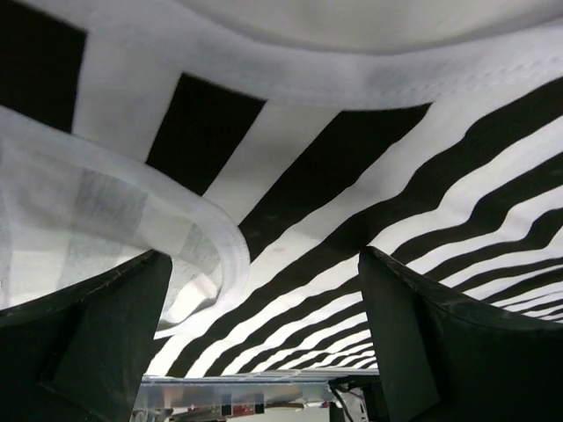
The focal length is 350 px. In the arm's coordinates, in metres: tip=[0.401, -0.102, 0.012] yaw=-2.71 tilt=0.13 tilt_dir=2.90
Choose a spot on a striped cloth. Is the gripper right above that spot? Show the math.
Striped cloth: pixel (444, 178)
Going straight down, the gripper lands at: (262, 253)
Error right in the picture ≈ 0.064 m
Error up in the picture ≈ 0.043 m
Picture right, in the arm's axes = (cos(yaw), sin(yaw)) = (cos(-2.71), sin(-2.71)) = (-0.908, -0.418)
Picture up, in the arm's axes = (-sin(yaw), cos(yaw)) = (0.418, -0.908)
Move = error right · picture right + error up · picture up = 0.064 · (-0.908, -0.418) + 0.043 · (0.418, -0.908) = (-0.040, -0.066) m
Goal = tip + move = (0.401, -0.102) + (-0.040, -0.066) = (0.361, -0.168) m
Length of the move = √((-0.040)² + (-0.066)²) = 0.077 m
Lined up (within 0.02 m)? 0.077 ≥ 0.02, so no
